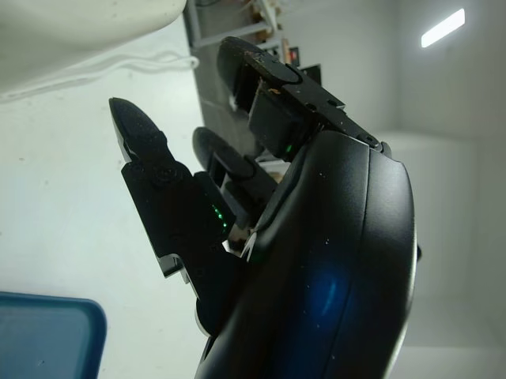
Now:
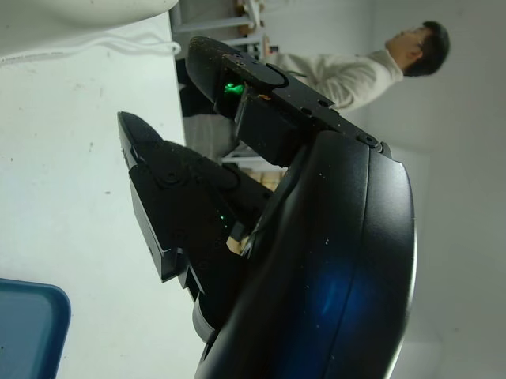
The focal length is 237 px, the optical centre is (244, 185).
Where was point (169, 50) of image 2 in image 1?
[188, 64]
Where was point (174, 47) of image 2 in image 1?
[192, 61]
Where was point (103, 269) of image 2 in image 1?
[136, 282]
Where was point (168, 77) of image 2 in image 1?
[188, 92]
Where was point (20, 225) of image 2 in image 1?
[56, 243]
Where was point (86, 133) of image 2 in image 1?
[114, 152]
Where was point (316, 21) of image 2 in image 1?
[335, 17]
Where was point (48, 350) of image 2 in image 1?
[87, 364]
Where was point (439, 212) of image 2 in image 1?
[491, 205]
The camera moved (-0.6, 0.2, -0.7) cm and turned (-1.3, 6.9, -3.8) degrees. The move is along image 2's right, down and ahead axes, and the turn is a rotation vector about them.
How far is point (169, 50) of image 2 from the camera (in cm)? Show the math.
In image 1: (188, 64)
Lens distortion: small
Without the rotation = (188, 64) rotated by (1.3, -6.9, 3.8) degrees = (165, 48)
Disparity in x = 165 - 169 = -4 px, too small to triangulate
Depth by eye ≈ 41.4 cm
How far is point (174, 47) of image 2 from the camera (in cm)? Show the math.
In image 1: (192, 61)
Lens distortion: small
Without the rotation = (192, 61) rotated by (1.3, -6.9, 3.8) degrees = (169, 46)
Disparity in x = 169 - 174 = -5 px, too small to triangulate
Depth by eye ≈ 42.7 cm
